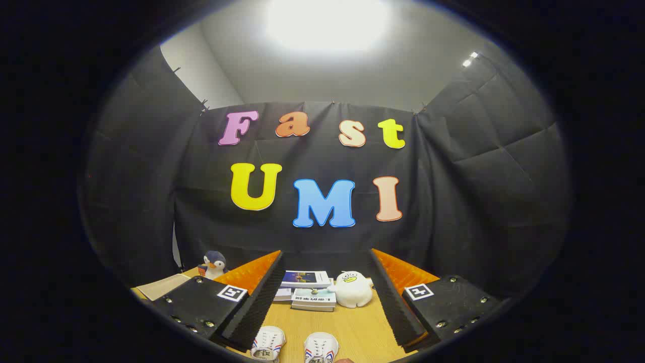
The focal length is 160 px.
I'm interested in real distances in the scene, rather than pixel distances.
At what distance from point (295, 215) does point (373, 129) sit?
839 millimetres

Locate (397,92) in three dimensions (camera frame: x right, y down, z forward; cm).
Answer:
(110.0, -171.1, 198.6)

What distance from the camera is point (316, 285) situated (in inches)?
22.52

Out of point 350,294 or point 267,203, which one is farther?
point 267,203

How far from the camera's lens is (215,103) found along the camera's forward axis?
1.618 metres

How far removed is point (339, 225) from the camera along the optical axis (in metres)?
0.917

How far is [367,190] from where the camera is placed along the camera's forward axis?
0.964 m

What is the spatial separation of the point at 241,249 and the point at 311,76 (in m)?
2.577

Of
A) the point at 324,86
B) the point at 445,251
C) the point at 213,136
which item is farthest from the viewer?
the point at 324,86

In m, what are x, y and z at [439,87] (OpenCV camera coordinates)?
(1.758, -1.790, 1.639)

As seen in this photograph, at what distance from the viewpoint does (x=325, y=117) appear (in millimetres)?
1075

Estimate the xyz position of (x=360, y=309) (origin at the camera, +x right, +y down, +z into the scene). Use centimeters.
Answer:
(12.5, 52.0, 44.4)

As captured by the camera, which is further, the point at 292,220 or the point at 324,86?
the point at 324,86

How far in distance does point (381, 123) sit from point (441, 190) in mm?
665

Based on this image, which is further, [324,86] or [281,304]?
[324,86]

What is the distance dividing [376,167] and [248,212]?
84.6cm

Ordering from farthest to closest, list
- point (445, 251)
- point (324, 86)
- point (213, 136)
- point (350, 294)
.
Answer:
point (324, 86)
point (213, 136)
point (445, 251)
point (350, 294)

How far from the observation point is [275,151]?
100.1 centimetres

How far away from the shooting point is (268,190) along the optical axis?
3.096ft

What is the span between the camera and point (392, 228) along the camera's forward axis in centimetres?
90.9

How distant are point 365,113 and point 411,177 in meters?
0.637

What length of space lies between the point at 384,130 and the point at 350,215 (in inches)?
27.91

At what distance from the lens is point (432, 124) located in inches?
34.36
